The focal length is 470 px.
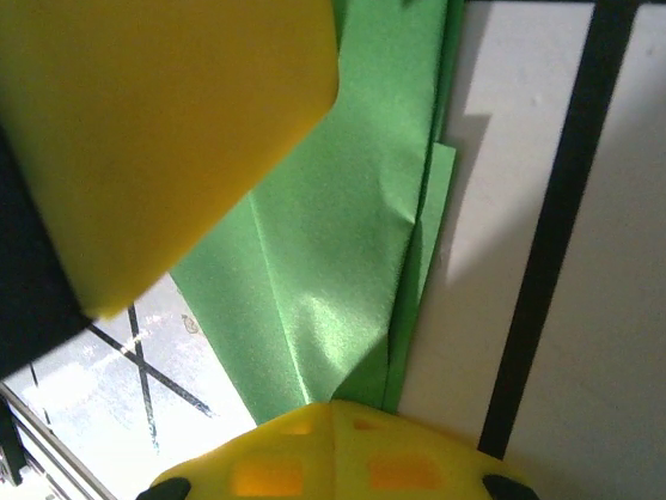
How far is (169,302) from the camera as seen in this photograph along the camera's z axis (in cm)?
11.8

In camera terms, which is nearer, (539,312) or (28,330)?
(28,330)

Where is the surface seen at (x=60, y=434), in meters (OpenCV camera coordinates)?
(-0.135, 0.092, 0.228)

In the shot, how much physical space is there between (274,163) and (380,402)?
0.051 meters

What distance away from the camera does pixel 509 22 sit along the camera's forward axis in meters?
0.052

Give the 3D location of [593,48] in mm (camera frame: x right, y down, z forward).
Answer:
(27, -21, 48)

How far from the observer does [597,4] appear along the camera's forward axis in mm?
47

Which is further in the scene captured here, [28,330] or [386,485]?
[386,485]

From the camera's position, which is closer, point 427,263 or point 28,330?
point 28,330

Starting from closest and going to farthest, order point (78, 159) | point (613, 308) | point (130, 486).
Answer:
1. point (78, 159)
2. point (613, 308)
3. point (130, 486)

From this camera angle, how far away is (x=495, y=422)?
0.235 ft

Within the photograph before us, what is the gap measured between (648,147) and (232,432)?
110 millimetres

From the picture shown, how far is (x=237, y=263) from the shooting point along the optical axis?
0.305 feet

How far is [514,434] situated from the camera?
7.0 centimetres

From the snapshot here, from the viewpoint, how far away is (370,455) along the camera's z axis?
0.070 m

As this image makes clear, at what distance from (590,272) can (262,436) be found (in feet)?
0.174

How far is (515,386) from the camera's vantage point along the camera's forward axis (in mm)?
68

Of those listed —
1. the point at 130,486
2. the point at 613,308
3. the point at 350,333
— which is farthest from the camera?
the point at 130,486

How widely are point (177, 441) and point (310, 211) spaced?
0.106 meters

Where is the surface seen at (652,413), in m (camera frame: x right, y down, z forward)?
(0.039, 0.020, 0.058)

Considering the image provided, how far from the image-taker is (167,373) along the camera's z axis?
0.435 ft

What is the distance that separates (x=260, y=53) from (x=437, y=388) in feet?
0.186
